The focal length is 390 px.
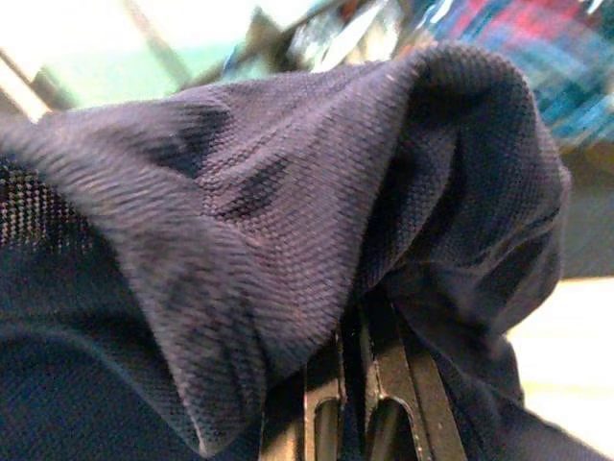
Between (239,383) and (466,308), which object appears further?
(466,308)

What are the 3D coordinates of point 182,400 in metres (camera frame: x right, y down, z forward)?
(-0.020, 0.028, 0.062)

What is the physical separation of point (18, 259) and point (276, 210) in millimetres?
46

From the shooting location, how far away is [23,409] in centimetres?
8.2

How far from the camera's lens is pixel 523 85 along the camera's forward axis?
63 millimetres

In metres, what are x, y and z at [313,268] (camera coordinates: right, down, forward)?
(0.001, 0.007, 0.063)

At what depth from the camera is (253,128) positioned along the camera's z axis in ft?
0.253

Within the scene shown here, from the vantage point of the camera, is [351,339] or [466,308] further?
[466,308]

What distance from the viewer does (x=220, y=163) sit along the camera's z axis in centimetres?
7.2

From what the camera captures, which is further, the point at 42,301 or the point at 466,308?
the point at 466,308

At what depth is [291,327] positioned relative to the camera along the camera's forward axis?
0.206 feet

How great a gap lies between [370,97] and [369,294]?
3.6 cm

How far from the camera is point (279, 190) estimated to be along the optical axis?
6.6cm

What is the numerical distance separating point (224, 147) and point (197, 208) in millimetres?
16

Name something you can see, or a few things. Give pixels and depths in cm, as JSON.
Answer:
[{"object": "shirt", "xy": [287, 240], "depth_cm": 6.5}]

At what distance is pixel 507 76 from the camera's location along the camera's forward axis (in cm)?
6.3

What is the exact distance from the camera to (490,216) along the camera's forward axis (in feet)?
0.251

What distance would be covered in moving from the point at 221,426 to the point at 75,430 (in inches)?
1.64
